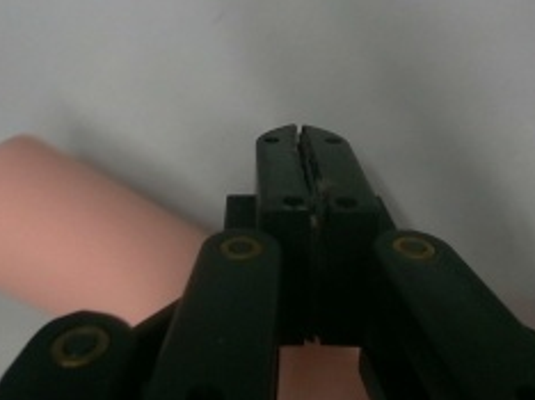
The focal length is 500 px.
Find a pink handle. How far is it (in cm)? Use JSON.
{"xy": [56, 232], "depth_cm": 9.9}
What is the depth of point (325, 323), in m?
0.074
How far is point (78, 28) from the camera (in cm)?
12.2
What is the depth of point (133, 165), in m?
0.117
